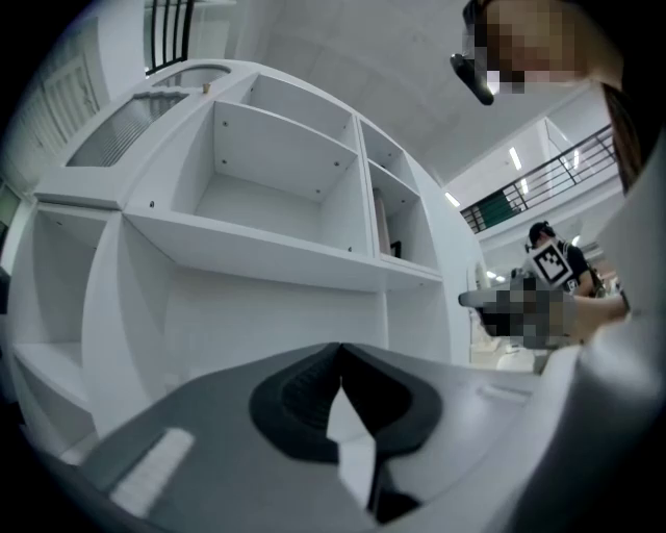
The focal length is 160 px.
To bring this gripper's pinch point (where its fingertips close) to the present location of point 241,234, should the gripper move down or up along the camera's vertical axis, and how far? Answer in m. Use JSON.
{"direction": "up", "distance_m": 0.095}

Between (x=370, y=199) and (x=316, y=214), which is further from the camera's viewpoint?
(x=316, y=214)

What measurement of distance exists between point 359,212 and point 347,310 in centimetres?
33.4

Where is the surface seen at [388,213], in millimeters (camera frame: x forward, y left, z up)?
(638, -226, 222)

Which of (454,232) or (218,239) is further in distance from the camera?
(454,232)

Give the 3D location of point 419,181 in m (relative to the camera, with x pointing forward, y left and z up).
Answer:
(1.312, -0.813, 0.814)

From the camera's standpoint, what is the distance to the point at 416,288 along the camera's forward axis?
513 mm

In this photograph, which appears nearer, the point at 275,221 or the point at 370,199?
the point at 370,199

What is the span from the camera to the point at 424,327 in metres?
0.459

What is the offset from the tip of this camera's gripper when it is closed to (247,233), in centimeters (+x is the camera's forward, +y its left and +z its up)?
(8.4, 12.8, 9.6)

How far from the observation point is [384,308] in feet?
2.031

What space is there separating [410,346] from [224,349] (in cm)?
57.3

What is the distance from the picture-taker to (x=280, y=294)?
0.433 meters

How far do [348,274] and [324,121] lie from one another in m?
0.662

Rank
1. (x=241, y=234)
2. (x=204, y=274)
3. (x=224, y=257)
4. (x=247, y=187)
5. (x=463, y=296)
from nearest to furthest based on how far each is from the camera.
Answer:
(x=241, y=234), (x=463, y=296), (x=224, y=257), (x=204, y=274), (x=247, y=187)

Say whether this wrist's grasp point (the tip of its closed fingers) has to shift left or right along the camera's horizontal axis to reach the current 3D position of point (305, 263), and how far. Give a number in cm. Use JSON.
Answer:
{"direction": "left", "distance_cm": 6.5}

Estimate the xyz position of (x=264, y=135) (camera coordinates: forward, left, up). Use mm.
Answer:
(324, 188, 344)

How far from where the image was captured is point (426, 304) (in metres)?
0.470

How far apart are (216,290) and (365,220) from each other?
405 millimetres

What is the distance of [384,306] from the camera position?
2.037ft

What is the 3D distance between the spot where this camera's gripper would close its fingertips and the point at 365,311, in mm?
490

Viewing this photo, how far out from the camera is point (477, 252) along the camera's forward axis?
5.133ft

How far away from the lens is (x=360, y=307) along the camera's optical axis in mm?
564

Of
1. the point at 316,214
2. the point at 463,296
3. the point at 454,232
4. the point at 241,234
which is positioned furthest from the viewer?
the point at 454,232

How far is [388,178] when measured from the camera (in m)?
0.466

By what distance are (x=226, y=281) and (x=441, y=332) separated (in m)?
0.632

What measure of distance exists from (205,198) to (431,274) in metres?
0.707
